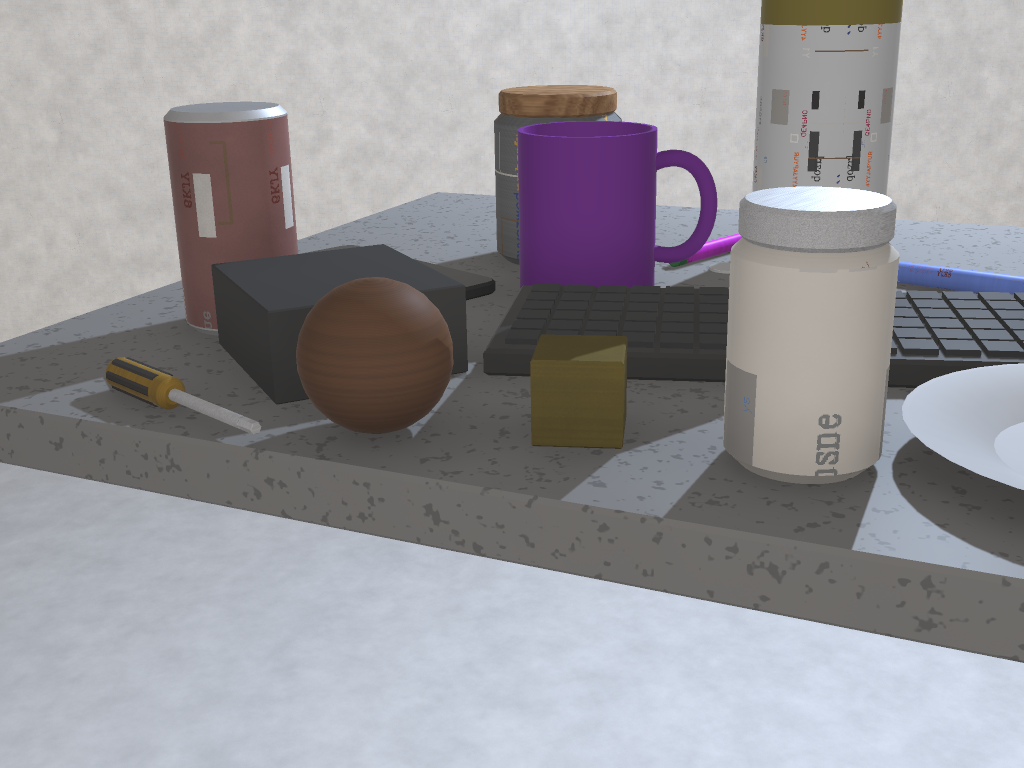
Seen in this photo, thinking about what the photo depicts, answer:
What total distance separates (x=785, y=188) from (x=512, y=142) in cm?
34.1

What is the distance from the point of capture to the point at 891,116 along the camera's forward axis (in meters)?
0.754

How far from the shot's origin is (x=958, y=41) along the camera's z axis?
10.257 feet

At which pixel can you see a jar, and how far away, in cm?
(810, 332), 42.2 cm

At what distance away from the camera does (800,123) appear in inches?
29.19

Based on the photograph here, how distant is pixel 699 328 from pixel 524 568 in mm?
1428

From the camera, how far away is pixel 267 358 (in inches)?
21.34

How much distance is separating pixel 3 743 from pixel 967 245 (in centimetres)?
134.7

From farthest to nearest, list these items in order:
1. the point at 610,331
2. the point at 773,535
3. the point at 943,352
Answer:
the point at 610,331 → the point at 943,352 → the point at 773,535

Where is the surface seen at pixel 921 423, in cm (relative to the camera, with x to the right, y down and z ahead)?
(16.2, 1.6, 46.3)

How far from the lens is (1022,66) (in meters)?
3.159

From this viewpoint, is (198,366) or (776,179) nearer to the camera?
(198,366)

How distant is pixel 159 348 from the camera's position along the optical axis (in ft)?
2.075

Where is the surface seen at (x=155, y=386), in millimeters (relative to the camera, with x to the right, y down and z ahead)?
(-162, 1, 532)

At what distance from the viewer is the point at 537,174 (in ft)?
2.246

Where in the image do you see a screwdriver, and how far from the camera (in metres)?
(167, 392), 0.532 metres

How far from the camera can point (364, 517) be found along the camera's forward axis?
1.563ft

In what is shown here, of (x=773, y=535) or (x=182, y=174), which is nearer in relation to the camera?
(x=773, y=535)

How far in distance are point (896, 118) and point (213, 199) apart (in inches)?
113.98
